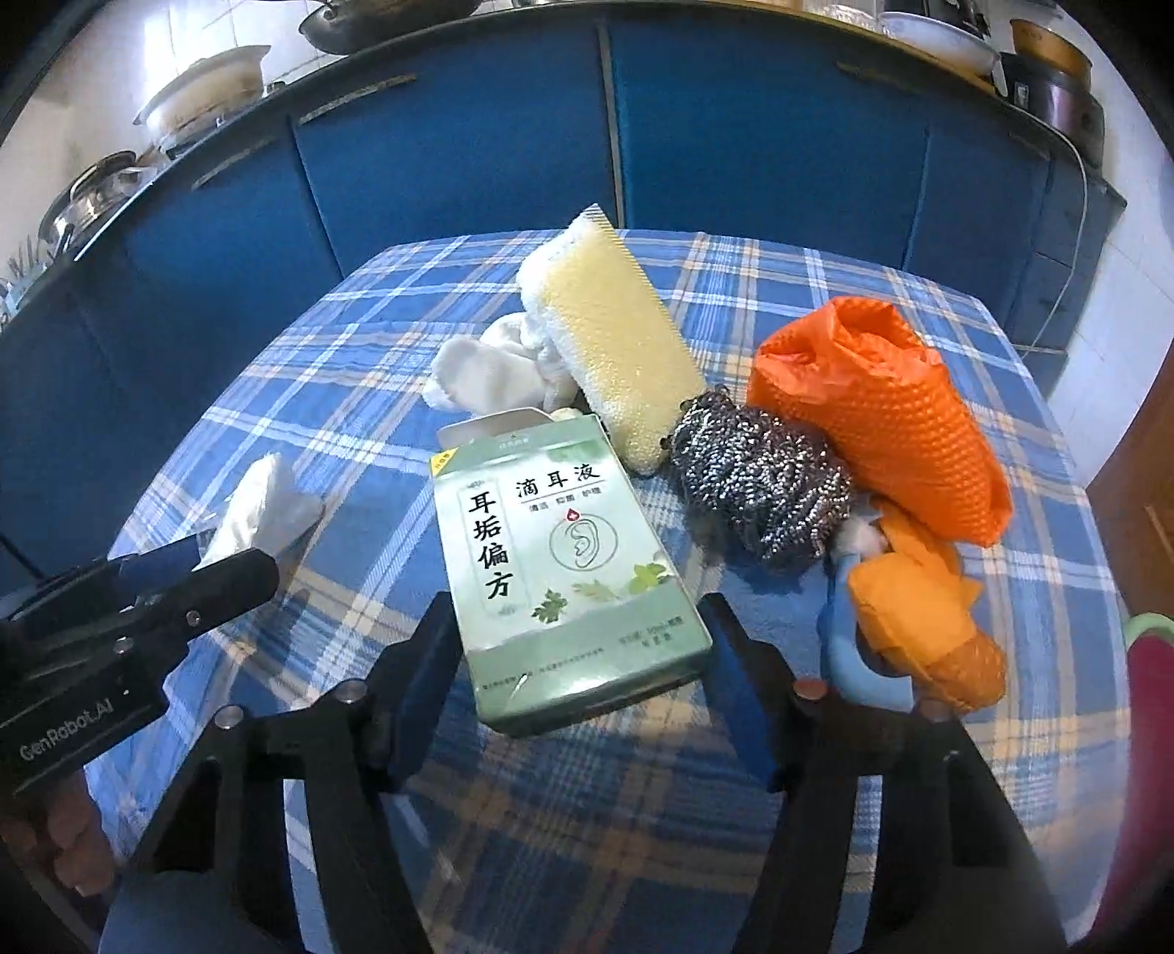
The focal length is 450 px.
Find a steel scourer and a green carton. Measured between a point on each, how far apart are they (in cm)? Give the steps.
Steel scourer: at (764, 484), depth: about 11.0 cm
Green carton: at (564, 573), depth: about 10.9 cm
Gap across the image: about 5.6 cm
Depth gap = 11.0 - 10.9 = 0.1 cm
Straight-line distance = sqrt(gap across the image^2 + depth gap^2) = sqrt(5.6^2 + 0.1^2) = 5.6 cm
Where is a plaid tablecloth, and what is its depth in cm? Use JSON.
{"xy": [353, 323], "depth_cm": 28.6}
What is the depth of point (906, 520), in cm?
10.9
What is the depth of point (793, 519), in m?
0.105
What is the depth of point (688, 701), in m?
0.108
